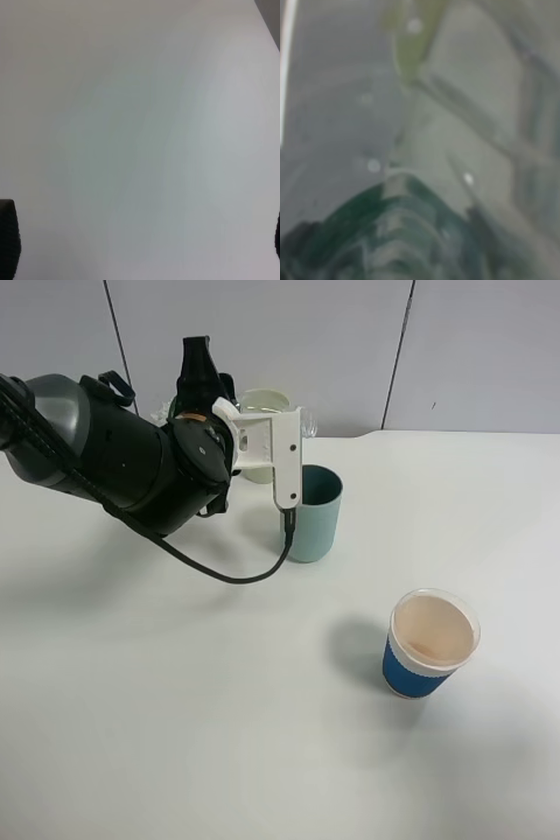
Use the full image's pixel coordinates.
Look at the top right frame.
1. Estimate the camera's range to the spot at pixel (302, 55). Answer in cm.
~28 centimetres
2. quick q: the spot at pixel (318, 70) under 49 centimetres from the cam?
yes
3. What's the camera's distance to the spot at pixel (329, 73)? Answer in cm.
~28 centimetres
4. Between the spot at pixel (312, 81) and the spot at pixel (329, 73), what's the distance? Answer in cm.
~1 centimetre
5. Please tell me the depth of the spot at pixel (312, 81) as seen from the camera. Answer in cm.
~27 centimetres
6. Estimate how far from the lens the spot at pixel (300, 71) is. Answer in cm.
~28 centimetres
